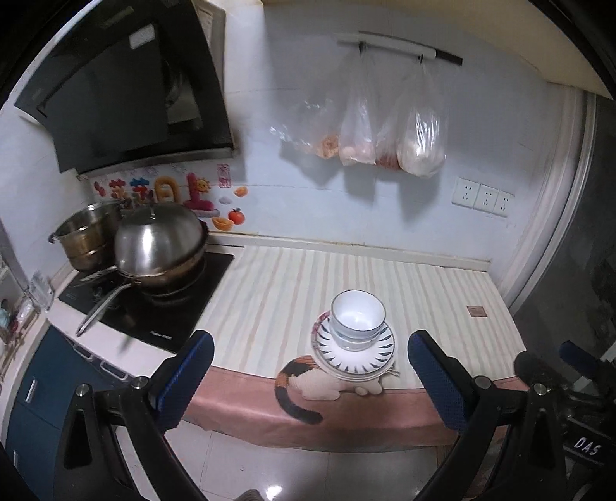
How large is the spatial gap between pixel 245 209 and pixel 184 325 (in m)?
0.43

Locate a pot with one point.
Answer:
(89, 235)

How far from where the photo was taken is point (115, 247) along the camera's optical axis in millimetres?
500

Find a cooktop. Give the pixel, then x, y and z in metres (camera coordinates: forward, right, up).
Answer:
[153, 309], at (0.579, -0.458, -0.169)

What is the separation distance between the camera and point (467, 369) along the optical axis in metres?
0.46

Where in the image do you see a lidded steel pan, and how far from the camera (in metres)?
(161, 241), 0.519 metres

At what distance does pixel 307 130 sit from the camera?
0.54m

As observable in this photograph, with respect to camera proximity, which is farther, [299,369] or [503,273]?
[503,273]

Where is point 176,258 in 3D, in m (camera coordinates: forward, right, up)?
(0.539, -0.336, -0.018)

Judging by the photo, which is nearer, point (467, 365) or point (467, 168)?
point (467, 365)

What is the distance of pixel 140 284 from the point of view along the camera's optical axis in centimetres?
50.4

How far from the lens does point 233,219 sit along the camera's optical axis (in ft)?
2.69

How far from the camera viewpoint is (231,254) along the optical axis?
32.07 inches

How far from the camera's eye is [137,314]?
0.56 m

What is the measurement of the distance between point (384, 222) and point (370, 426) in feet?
2.00

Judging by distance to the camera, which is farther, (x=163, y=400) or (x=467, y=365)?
(x=467, y=365)

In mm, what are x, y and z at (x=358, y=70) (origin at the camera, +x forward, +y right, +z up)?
(456, 123, 450)

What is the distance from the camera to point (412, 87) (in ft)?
1.52

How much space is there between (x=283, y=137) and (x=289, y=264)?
40.4cm

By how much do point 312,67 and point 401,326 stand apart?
747 millimetres
